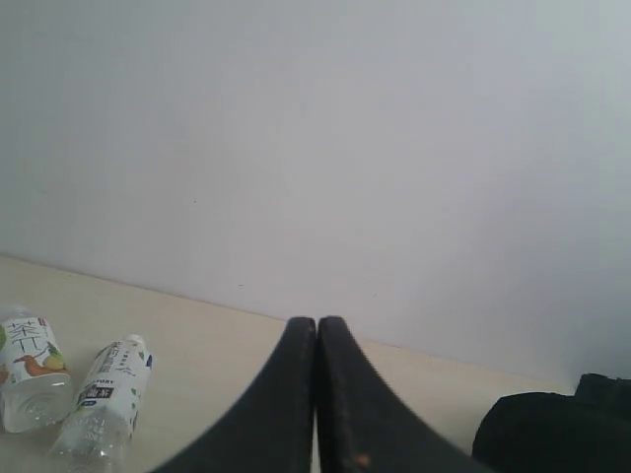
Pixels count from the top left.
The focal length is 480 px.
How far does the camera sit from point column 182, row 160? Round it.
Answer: approx. 0.72 metres
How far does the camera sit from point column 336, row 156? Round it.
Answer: approx. 0.70 metres
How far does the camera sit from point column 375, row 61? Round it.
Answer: approx. 0.65 metres
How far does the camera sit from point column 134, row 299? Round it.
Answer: approx. 0.76 metres
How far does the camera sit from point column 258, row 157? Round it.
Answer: approx. 0.71 metres
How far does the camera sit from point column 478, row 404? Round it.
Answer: approx. 0.69 metres
